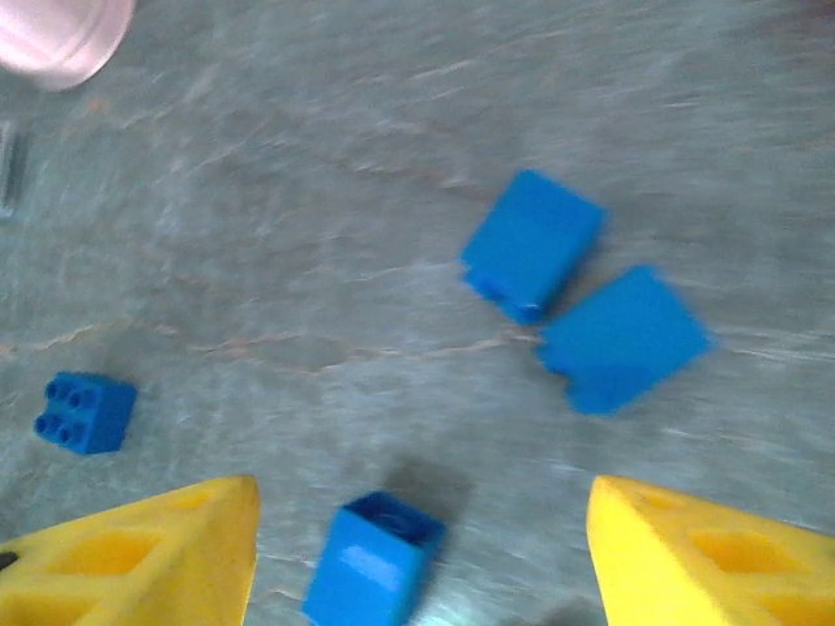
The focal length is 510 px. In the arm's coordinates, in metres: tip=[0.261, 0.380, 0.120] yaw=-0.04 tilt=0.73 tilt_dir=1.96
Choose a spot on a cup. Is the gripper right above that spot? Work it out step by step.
Cup: at (59, 26)
Spot straight below the gripper: (520, 457)
Offset right in the image ≈ -0.227 m
Offset up in the image ≈ 0.217 m
Image right, in the arm's axes = (cos(yaw), sin(yaw)) = (cos(-0.04), sin(-0.04)) = (0.999, -0.040)
Image up, in the arm's axes = (-sin(yaw), cos(yaw)) = (0.040, 0.999)
Move = offset right · image right + offset up · image up = -0.227 · (0.999, -0.040) + 0.217 · (0.040, 0.999) = (-0.218, 0.226) m
Target = tip + move = (0.261, 0.380) + (-0.218, 0.226) = (0.043, 0.606) m
Length of the move = √((-0.218)² + 0.226²) = 0.314 m
Lined up (within 0.02 m)? 0.314 ≥ 0.02, so no
